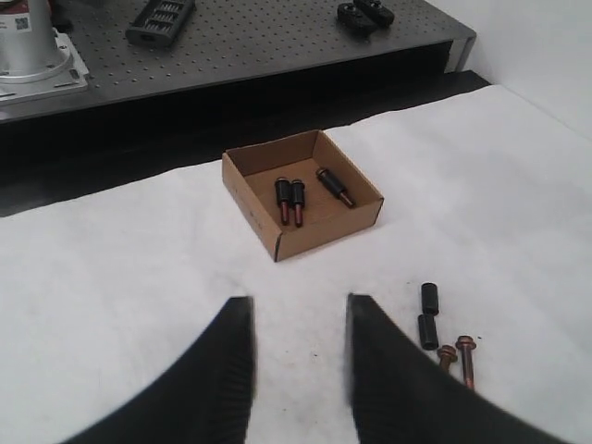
1. Is the surface at (x=263, y=247) more in the foreground than the surface at (x=474, y=401)?
A: No
B: Yes
A
2. What's the range from the camera to the surface at (x=216, y=54)?
A: 74 cm
B: 116 cm
A
3. Guess how far the surface at (x=448, y=416) is from the lens.
A: 14 cm
B: 10 cm
C: 7 cm
C
4. Please report the distance between the lens and the surface at (x=229, y=369).
A: 4 cm
B: 8 cm
B
